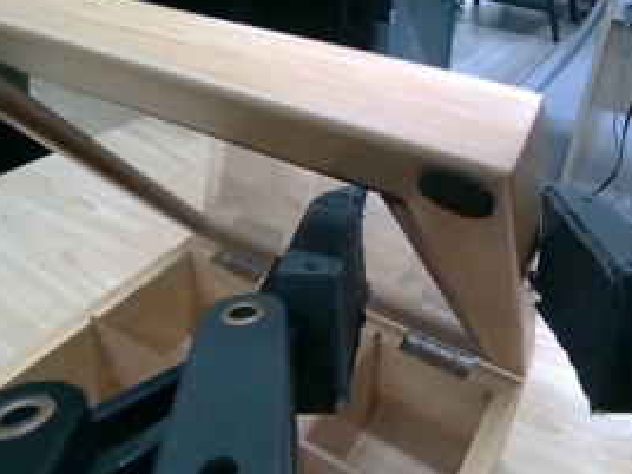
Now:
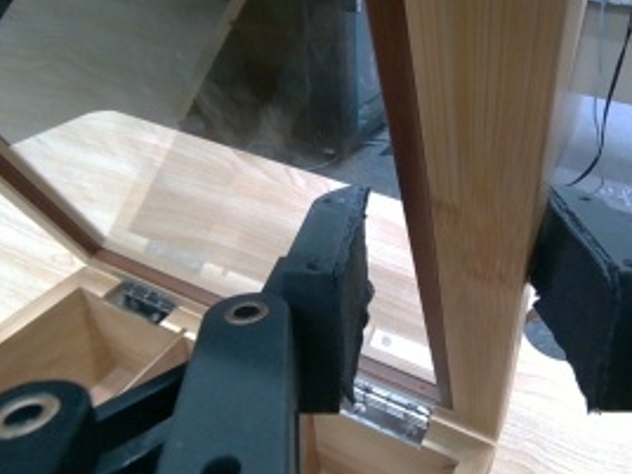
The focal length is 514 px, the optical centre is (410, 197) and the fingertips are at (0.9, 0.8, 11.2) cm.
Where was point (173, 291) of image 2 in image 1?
[261, 260]
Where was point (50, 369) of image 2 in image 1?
[165, 315]
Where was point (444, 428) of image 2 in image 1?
[483, 367]
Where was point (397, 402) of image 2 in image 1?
[445, 348]
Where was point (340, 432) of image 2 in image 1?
[400, 370]
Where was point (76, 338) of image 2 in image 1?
[182, 293]
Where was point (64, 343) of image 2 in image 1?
[173, 296]
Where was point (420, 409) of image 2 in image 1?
[464, 354]
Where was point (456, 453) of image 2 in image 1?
[493, 385]
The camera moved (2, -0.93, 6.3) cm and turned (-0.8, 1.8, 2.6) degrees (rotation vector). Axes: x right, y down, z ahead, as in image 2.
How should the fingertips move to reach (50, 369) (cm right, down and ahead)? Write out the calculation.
Match in image 1: (165, 315)
Lens distortion: small
Corrected for the turn = (165, 315) rotated by (0.8, -1.8, -2.6) degrees = (151, 321)
Parallax in x = 151 - 50 = 101 px
Pixels from centre = 151 - 410 = -259 px
Depth = (focal length · move right - pixels from centre · move ahead) / parallax = (514 · 2 - (-259) · 6.3) / 101 = (1028 - (-1631.7)) / 101 = 2659.7 / 101 = 26.3 cm
Right of the camera ≈ -18.6 cm
Down from the camera ≈ 8.9 cm
Offset = (right, down, depth) - fingertips = (-18.6, 8.9, 26.3) - (0.9, 0.8, 11.2) = (-19.5, 8.1, 15.1) cm
Between the fingers? no
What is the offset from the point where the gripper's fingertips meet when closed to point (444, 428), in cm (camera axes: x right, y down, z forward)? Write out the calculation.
Match in image 1: (483, 367)
Lens distortion: small
Corrected for the turn = (483, 367) rotated by (0.8, -1.8, -2.6) degrees = (474, 355)
Parallax in y = 355 - 428 = -73 px
Pixels from centre = 355 - 197 = 158 px
Depth = (focal length · move down - pixels from centre · move ahead) / parallax = (514 · (-0.93) - 158 · 6.3) / (-73) = (-478.02 - 995.4) / (-73) = -1473.42 / (-73) = 20.2 cm
Right of the camera = (x - centre x) · depth / focal length = (444 - 410) · 20.2 / 514 = 1.3 cm
Down from the camera = (y - centre y) · depth / focal length = (428 - 197) · 20.2 / 514 = 9.1 cm
Offset = (right, down, depth) - fingertips = (1.3, 9.1, 20.2) - (0.9, 0.8, 11.2) = (0.4, 8.3, 9.0) cm
Between the fingers? no
